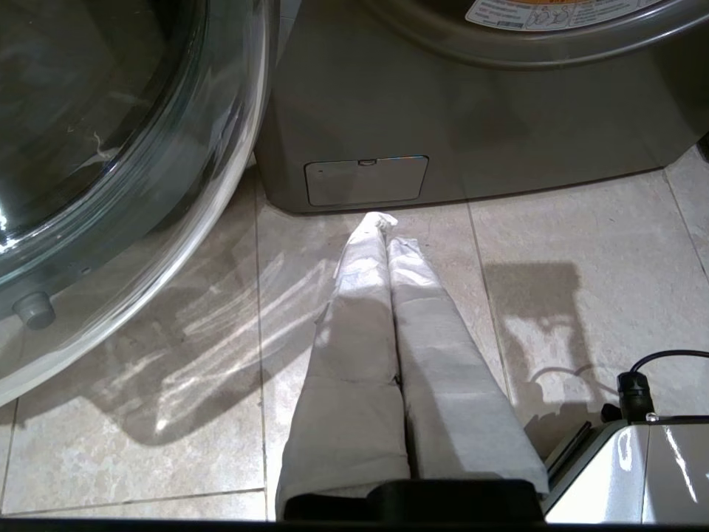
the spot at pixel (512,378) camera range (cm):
67.2
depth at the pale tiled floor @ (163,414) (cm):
64.7
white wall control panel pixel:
white wall control panel not found
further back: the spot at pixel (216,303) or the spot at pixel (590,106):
spot at pixel (216,303)
